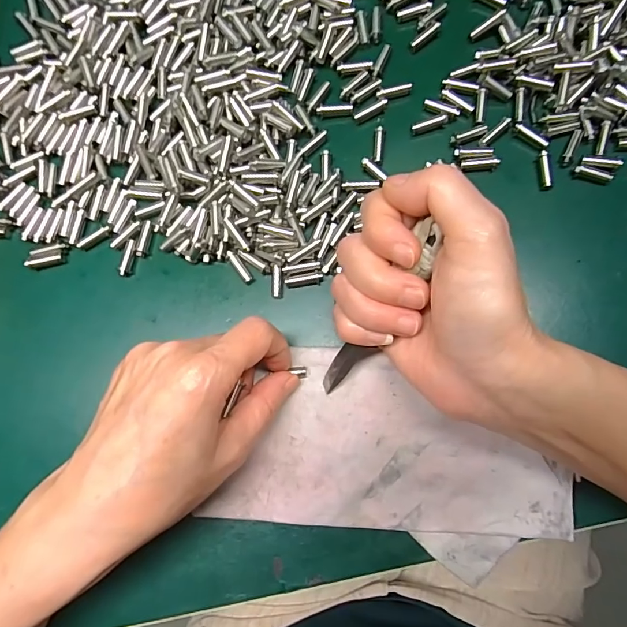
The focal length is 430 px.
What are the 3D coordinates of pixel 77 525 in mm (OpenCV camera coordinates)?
(-89, 81, 165)

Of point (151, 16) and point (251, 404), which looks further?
point (151, 16)

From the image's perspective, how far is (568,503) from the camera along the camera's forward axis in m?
0.200

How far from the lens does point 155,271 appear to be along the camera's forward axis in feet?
0.839

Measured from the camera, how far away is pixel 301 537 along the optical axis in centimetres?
21.7

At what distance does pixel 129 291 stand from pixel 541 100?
0.258 meters

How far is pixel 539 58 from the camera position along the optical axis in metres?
0.241

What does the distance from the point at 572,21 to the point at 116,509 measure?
13.02 inches

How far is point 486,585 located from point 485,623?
0.031 meters

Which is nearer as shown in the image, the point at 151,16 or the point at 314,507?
the point at 314,507

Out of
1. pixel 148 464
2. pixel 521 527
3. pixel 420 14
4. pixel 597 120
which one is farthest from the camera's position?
pixel 420 14

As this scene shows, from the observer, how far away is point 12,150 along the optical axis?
27.5 cm

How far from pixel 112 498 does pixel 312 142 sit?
0.204 m

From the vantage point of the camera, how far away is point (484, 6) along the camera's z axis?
26.0cm

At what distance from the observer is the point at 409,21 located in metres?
0.263

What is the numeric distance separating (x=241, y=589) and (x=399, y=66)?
0.304 m

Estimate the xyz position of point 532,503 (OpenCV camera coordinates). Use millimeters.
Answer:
(109, 95, 204)

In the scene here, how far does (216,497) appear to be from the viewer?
0.732 feet

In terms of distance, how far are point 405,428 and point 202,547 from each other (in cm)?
12.3

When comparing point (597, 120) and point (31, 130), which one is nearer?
point (597, 120)

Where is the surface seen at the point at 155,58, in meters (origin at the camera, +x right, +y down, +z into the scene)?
(-0.094, -0.152, 0.275)

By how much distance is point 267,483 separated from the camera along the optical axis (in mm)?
223

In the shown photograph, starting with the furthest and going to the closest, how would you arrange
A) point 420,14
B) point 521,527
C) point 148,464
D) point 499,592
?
point 499,592 → point 420,14 → point 521,527 → point 148,464
